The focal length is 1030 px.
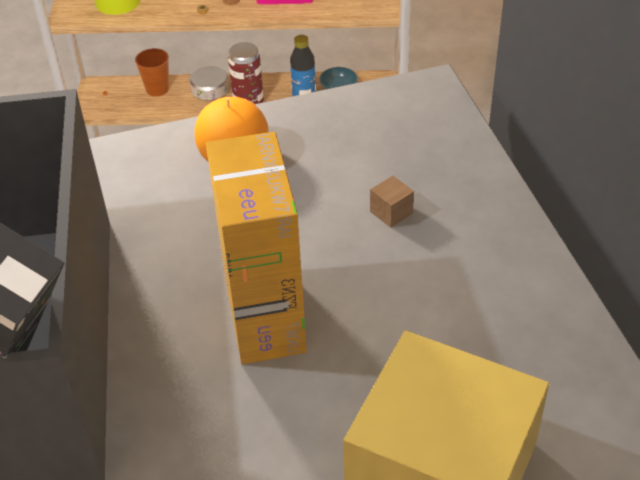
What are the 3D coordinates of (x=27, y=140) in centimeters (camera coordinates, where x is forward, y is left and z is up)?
(93.8, 26.6, 9.1)

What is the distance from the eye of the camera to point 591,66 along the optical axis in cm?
100.5

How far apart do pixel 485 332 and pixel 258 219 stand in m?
0.260

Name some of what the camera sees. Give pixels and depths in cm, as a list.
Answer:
- block (391, 201): 100.3 cm

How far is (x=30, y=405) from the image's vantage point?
743mm

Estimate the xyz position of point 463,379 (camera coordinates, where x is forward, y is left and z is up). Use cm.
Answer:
(78.6, -10.9, -10.6)

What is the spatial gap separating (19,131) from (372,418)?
0.420 metres

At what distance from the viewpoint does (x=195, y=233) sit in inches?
40.31

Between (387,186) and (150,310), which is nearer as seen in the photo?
(150,310)

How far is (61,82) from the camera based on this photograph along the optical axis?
6.957 feet

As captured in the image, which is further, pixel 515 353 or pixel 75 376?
pixel 515 353

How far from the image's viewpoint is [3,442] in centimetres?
77.1

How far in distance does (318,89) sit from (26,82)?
2.958 ft

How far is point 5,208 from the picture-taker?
3.260 ft

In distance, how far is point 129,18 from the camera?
204.6cm

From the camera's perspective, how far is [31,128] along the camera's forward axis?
36.56 inches

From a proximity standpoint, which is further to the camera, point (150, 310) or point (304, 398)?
point (150, 310)

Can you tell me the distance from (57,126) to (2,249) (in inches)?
10.62
